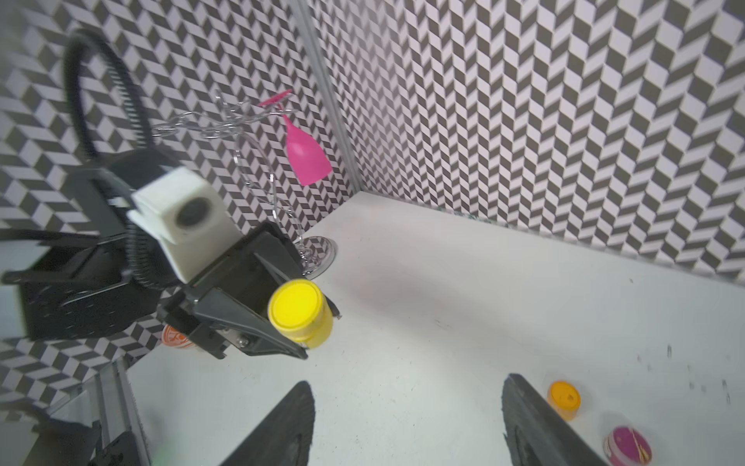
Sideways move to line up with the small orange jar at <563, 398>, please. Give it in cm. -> right by 20.8
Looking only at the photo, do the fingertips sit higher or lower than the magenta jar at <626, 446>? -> higher
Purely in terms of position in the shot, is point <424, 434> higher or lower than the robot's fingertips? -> lower
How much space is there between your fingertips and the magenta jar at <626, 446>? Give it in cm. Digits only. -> 34.3
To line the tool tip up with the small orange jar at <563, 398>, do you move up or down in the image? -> down
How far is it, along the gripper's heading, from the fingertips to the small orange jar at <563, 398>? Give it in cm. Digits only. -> 14.7
